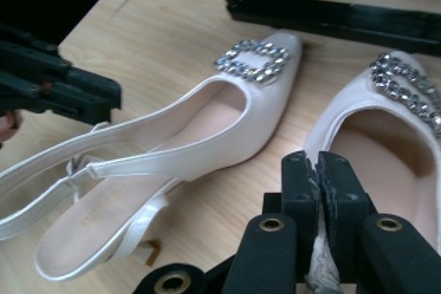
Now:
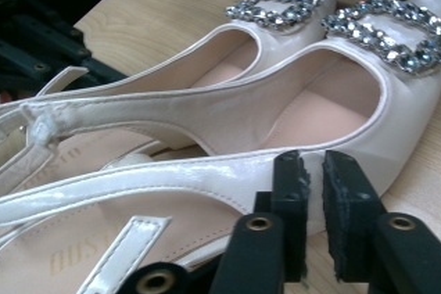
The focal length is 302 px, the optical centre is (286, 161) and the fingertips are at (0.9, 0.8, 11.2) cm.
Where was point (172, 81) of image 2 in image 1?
[171, 121]
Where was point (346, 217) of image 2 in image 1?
[334, 218]
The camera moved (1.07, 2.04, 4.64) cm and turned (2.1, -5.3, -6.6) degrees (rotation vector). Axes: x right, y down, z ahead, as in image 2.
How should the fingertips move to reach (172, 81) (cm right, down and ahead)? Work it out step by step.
In image 1: (171, 121)
Lens distortion: small
Without the rotation = (171, 121) rotated by (-2.1, 5.3, 6.6) degrees = (207, 122)
Shift in y = 122 - 81 = 41 px
Pixels from centre = 122 - 161 = -39 px
Depth = (focal length * move down - pixels from centre * move ahead) / shift = (302 * 2.04 - (-39) * 4.64) / 41 = (616.08 - (-180.96)) / 41 = 797.04 / 41 = 19.4 cm
Right of the camera = (x - centre x) * depth / focal length = (172 - 286) * 19.4 / 302 = -7.3 cm
Down from the camera = (y - centre y) * depth / focal length = (81 - 161) * 19.4 / 302 = -5.1 cm
From the fingertips = (right, down, depth) - fingertips = (-7.3, -5.1, 19.4) - (0.9, 0.8, 11.2) = (-8.2, -5.9, 8.2) cm
Between the fingers? no
